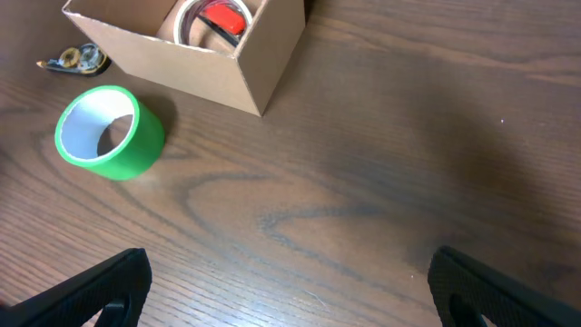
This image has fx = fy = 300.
- To slide the dispenser at pixel (77, 59) to the horizontal centre of the photo, which way should it move, right or left?
= right
- As the wrist camera sees it, which direction, right or left, brings the gripper toward contact with the dispenser at pixel (77, 59)?
= left
